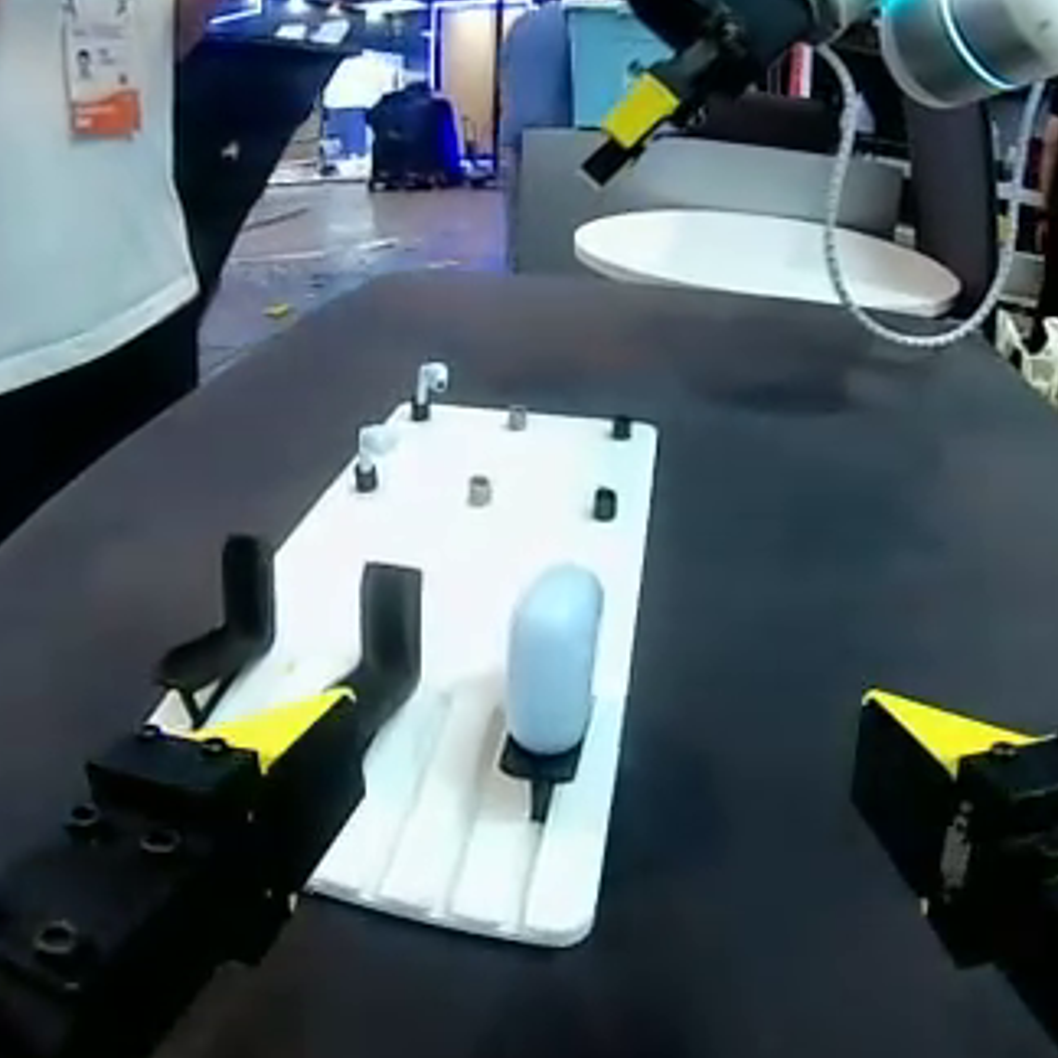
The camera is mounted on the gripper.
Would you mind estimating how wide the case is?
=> Somewhere near 2.3 cm.
